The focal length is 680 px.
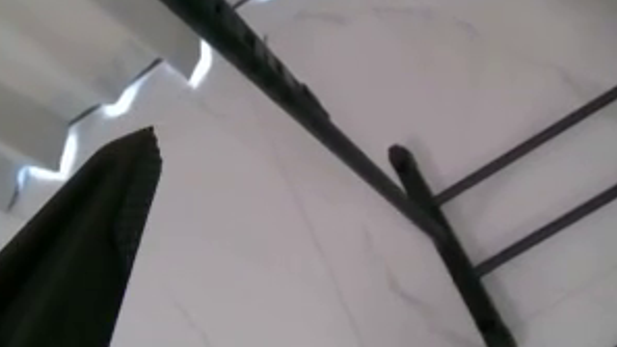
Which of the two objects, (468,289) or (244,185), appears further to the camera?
(244,185)

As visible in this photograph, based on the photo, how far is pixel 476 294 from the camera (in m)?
1.038

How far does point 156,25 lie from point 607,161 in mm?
921

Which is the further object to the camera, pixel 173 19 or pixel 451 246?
pixel 173 19

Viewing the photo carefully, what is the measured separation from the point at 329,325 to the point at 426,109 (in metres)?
0.427

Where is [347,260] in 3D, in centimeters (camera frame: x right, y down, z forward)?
(7.3, 15.4, 119.5)

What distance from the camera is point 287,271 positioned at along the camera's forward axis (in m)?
1.243

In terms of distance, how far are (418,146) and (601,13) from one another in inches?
15.66

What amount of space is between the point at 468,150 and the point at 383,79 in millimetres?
237

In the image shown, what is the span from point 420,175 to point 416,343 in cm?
28.9

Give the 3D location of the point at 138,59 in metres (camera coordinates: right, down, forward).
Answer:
(-0.373, -0.253, 1.527)

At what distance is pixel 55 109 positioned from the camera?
157.6 cm

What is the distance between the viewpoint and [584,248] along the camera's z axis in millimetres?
1011

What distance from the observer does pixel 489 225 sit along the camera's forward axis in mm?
1098

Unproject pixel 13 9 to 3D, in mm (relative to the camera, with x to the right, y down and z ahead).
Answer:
(-551, -309, 1309)

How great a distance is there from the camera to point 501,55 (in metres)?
1.207

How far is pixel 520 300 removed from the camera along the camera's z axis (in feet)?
3.373

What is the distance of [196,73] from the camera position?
4.996ft

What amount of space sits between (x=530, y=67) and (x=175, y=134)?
755mm

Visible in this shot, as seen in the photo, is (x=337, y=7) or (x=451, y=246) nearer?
(x=451, y=246)

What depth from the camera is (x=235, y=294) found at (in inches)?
50.15
